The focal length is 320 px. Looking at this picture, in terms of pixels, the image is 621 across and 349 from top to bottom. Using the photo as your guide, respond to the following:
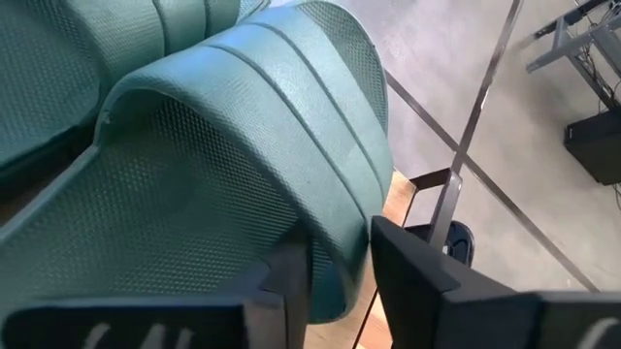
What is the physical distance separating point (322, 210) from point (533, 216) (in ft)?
8.573

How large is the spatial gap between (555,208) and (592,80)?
141.2 centimetres

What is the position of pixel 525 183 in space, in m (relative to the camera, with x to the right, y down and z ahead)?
(1.511, 0.061, 2.283)

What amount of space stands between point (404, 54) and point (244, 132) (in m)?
2.154

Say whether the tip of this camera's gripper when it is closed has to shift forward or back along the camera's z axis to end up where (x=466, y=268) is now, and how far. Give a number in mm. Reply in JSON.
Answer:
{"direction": "back", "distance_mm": 40}

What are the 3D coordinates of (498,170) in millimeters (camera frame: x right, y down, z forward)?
(1239, -36, 2158)

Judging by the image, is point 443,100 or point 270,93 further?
point 443,100

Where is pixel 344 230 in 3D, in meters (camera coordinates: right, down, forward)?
(0.009, 0.018, 0.104)

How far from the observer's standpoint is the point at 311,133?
0.105m

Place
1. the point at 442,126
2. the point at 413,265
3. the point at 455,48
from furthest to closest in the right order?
the point at 455,48 > the point at 442,126 > the point at 413,265

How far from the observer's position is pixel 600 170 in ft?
8.927

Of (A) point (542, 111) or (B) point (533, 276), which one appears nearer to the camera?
(B) point (533, 276)

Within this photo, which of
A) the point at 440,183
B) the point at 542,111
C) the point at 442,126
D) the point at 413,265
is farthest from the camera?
the point at 542,111

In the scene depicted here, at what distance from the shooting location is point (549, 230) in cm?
226.5

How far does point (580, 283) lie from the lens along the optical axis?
7.469ft

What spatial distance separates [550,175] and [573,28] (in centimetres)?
157.8

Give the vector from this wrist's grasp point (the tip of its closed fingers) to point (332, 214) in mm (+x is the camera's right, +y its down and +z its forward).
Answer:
(-6, -6, -7)

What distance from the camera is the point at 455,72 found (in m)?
2.260

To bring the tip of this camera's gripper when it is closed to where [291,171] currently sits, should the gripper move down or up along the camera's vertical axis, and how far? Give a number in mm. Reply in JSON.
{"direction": "up", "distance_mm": 20}

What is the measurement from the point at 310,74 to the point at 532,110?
317.6 cm

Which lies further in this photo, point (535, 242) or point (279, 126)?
point (535, 242)

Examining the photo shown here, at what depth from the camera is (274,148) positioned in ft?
0.302

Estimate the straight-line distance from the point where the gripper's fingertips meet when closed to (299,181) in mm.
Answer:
27

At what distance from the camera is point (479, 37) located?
8.490ft

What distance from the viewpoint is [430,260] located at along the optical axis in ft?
0.241

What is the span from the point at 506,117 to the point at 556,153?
0.665m

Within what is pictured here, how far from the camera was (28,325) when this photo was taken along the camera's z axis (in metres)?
0.035
